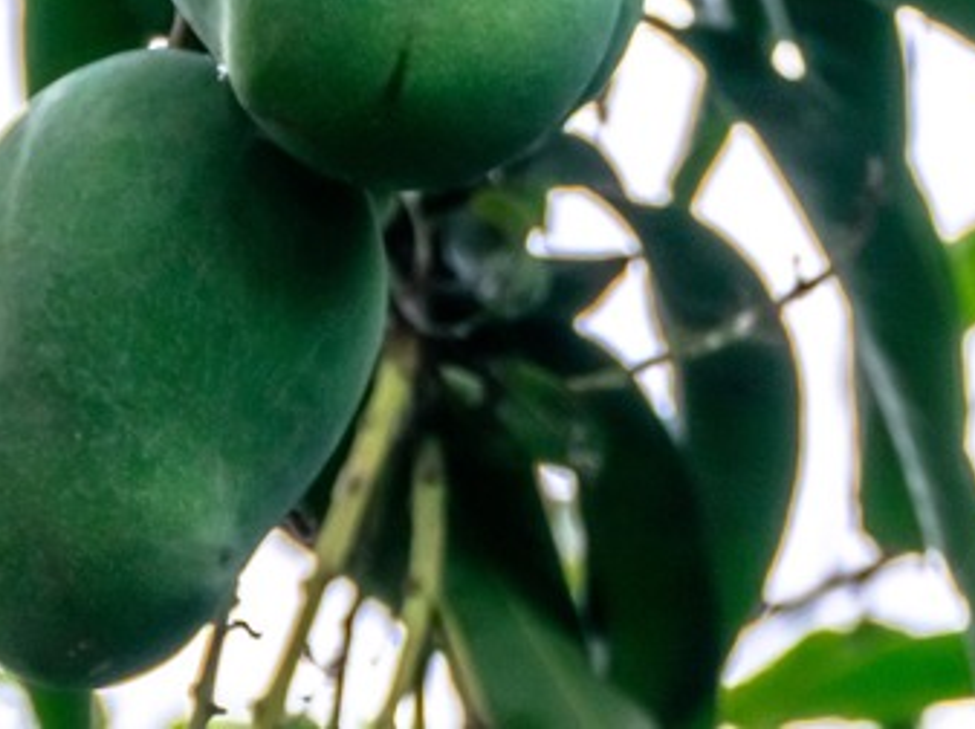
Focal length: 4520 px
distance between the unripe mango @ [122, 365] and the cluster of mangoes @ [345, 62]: 7.6 centimetres.
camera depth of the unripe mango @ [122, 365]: 72.6 centimetres.
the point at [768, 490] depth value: 101.9 centimetres.
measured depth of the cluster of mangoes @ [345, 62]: 68.4 centimetres.
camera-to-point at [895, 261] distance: 100.3 centimetres.
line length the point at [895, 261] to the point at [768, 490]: 6.1 centimetres.
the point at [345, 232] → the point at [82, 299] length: 4.8 centimetres.
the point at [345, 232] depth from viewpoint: 75.6 centimetres.
